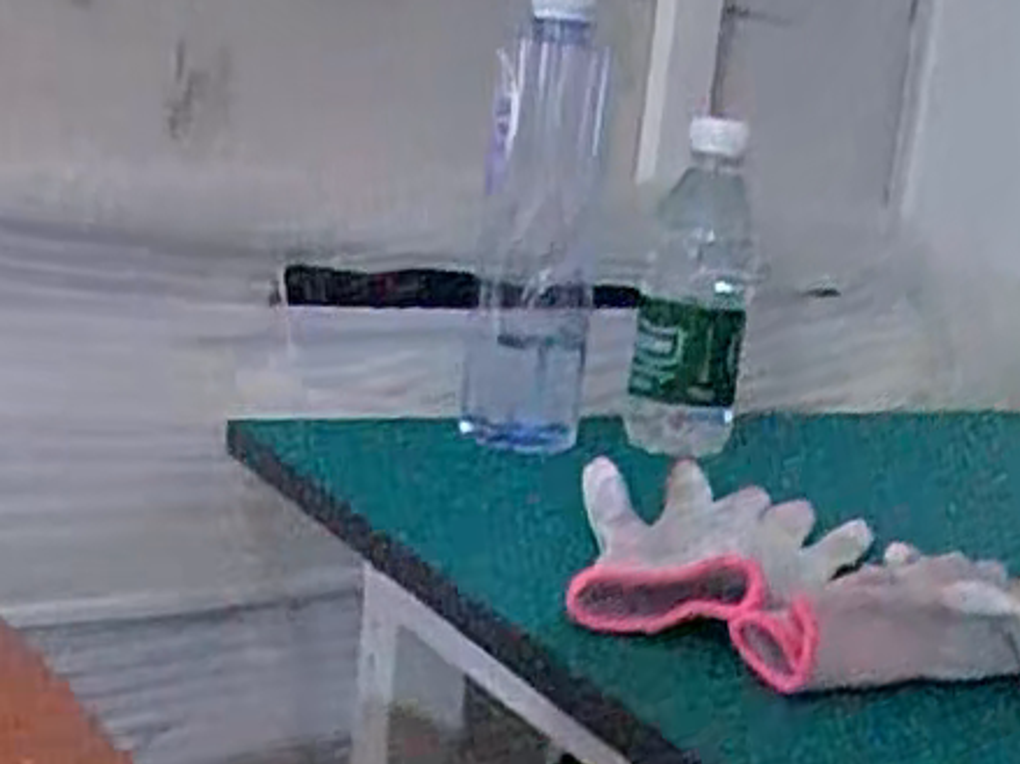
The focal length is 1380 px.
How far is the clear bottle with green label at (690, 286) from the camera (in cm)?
75.6
